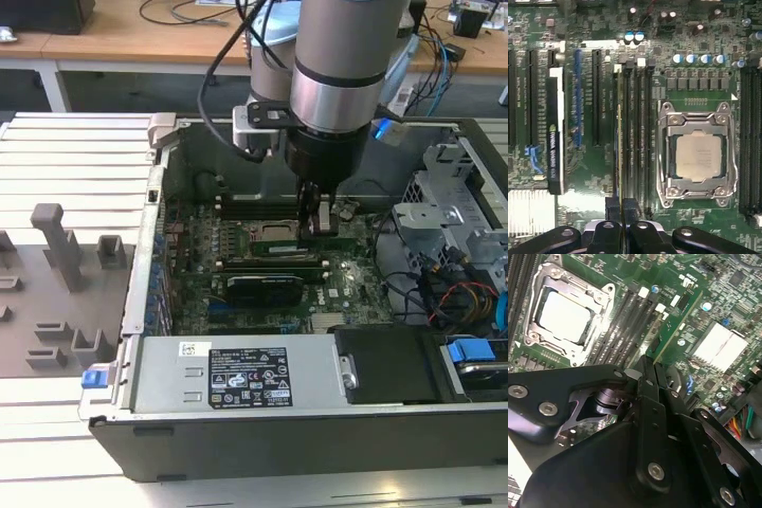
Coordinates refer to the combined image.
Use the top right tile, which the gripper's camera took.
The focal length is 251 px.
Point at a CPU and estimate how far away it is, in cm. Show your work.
Location: (696, 156)
Edge pixels: (698, 131), (698, 181)
Span in pixels = 181 - 131 = 50 px
Physical span ~ 4.8 cm
Distance from the camera = focal length * physical span / span in pixels = 251 * 4.8 / 50 = 24.1 cm
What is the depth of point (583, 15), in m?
0.24
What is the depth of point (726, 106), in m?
0.24
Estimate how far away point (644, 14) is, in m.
0.23
